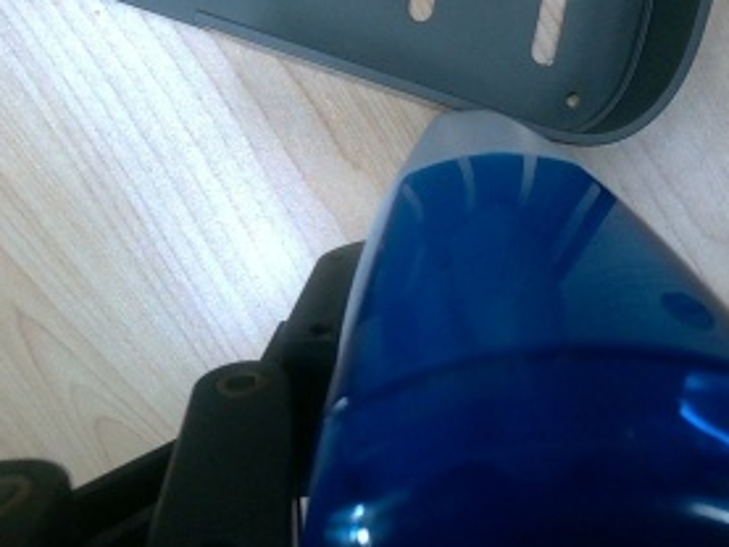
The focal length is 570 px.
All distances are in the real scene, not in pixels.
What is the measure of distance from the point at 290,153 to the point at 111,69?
0.061 meters

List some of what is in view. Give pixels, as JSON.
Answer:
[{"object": "blue cap", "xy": [548, 345]}]

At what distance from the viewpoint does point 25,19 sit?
187mm

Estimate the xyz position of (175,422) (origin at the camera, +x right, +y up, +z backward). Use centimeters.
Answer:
(-6.8, -5.4, -21.7)

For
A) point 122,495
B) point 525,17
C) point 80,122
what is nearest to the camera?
point 122,495

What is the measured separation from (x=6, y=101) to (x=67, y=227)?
4.3 centimetres

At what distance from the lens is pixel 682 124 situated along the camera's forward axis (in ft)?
0.574

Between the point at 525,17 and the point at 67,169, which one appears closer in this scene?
the point at 525,17

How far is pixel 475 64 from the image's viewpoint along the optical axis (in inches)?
6.93

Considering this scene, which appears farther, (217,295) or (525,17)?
(217,295)

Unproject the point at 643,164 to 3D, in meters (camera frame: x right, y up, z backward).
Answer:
(0.092, 0.036, -0.179)

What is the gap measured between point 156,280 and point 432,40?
0.122 m

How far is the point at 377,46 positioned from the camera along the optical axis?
17.8 cm

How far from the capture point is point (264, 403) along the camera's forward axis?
0.262ft

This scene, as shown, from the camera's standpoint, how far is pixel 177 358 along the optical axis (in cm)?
21.1

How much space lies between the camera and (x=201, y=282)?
20.3 centimetres

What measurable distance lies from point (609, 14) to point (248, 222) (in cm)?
13.3

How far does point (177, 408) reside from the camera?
21.6cm
